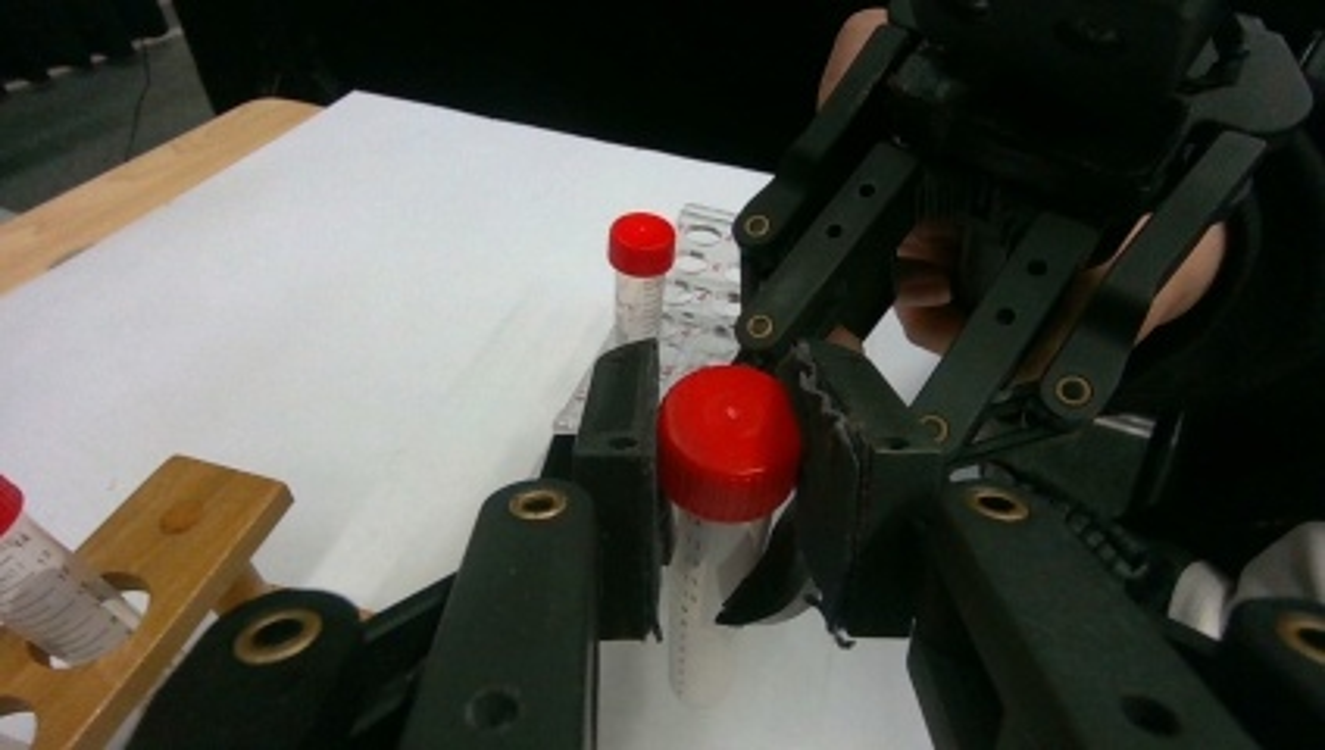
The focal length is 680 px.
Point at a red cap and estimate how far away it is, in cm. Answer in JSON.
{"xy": [729, 435], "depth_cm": 9.0}
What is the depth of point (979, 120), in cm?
12.7
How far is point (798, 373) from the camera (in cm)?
9.6
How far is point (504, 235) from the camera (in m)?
0.43
